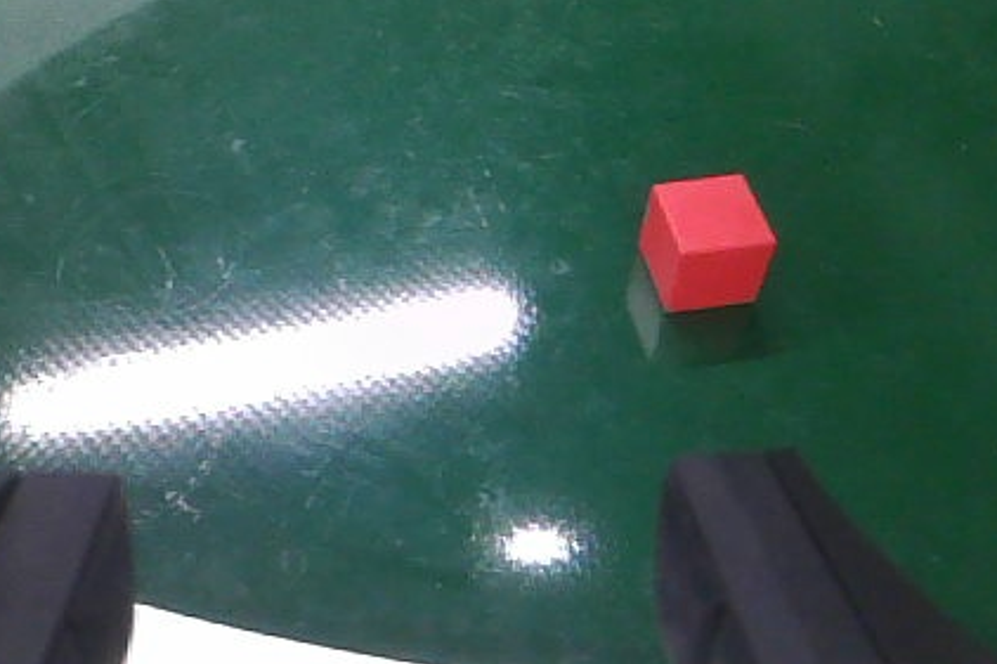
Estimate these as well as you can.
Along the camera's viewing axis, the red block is 414 millimeters out.
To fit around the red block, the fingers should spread 50 millimeters.
